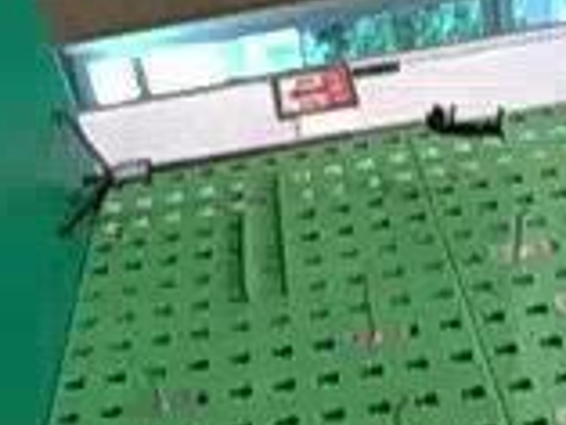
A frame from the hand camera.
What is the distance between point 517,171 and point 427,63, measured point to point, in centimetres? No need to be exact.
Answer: 54
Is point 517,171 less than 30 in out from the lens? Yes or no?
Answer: No
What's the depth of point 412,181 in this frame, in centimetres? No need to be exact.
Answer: 113
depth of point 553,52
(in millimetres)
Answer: 1532
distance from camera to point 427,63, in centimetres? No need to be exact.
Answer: 159
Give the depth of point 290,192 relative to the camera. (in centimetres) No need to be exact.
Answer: 116
